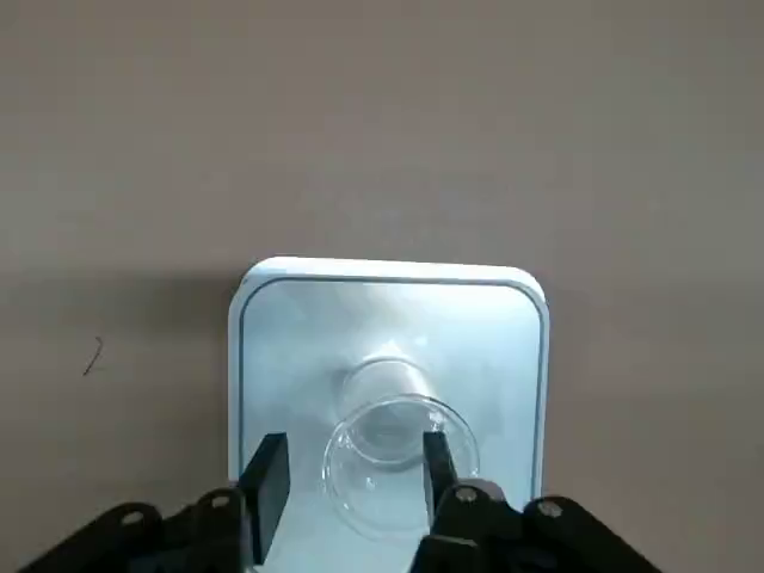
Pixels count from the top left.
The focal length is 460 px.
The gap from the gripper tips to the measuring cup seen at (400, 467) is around 2.3 inches.
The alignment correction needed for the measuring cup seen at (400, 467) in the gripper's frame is 0.6 inches to the right and 1.2 inches down.
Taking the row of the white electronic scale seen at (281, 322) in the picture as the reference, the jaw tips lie below it.
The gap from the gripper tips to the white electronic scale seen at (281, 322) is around 2.7 inches.
